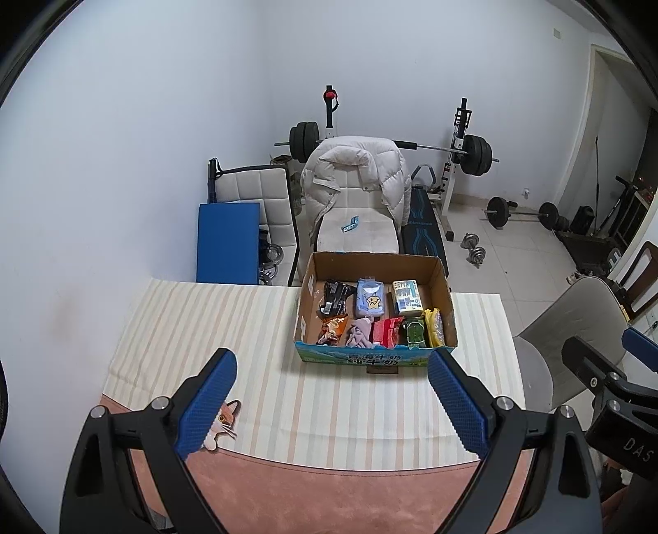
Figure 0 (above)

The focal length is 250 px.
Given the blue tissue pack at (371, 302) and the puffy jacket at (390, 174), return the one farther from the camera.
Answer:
puffy jacket
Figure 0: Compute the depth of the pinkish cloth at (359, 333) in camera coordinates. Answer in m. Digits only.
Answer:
0.60
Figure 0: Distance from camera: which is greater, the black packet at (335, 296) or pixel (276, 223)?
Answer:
pixel (276, 223)
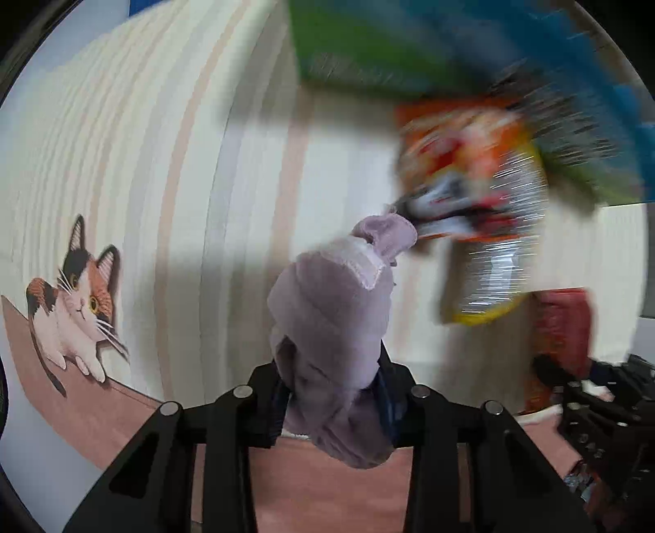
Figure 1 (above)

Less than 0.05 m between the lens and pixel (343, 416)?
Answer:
no
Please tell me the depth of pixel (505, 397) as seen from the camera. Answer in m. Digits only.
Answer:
0.22
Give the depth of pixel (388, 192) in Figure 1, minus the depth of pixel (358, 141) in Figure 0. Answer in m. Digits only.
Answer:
-1.21
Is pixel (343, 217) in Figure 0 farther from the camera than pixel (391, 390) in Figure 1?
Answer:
yes
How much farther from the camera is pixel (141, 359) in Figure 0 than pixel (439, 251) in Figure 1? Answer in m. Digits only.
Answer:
0.37
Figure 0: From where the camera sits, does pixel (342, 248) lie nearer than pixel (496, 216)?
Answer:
yes
